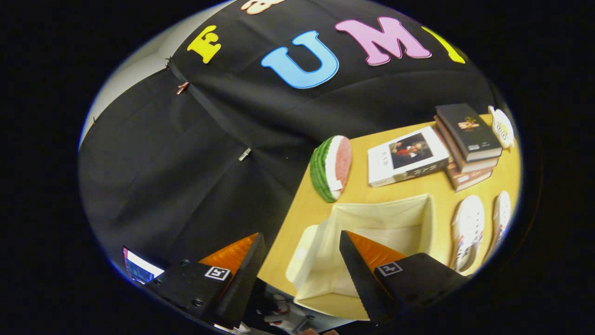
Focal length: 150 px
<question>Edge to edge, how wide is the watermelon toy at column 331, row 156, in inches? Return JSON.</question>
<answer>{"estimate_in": 5.6}</answer>
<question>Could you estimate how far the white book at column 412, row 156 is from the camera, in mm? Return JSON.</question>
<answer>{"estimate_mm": 373}</answer>
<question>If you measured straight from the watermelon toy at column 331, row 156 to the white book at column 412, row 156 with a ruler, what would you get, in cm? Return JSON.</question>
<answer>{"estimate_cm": 27.5}</answer>
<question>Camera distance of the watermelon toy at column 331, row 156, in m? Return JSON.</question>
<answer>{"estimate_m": 0.524}</answer>
